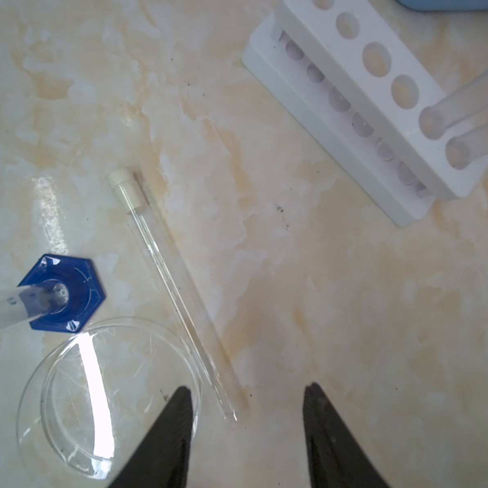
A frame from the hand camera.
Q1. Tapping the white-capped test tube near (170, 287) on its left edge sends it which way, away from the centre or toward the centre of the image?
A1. toward the centre

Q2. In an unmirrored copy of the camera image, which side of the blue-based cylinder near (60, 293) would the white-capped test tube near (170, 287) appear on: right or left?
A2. right

